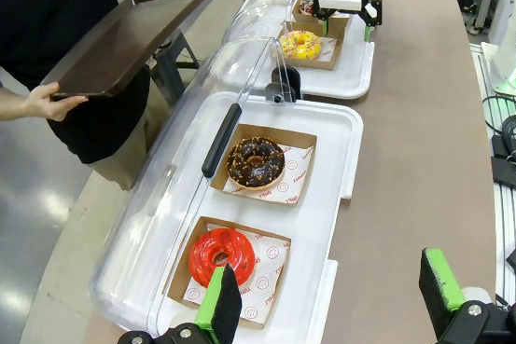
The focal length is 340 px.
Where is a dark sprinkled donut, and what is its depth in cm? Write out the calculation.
Pixel: (256, 163)
Opposite edges: (227, 163), (285, 163)
Apparent size = 285 − 227 = 58 px
True size ≈ 9.2 cm
Distance = focal length × true size / apparent size = 340 × 9.2 / 58 = 53.9 cm
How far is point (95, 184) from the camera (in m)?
1.617
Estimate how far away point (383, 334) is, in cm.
40.4
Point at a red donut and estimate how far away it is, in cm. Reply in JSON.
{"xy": [220, 245], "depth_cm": 45.2}
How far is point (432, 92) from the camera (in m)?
0.636
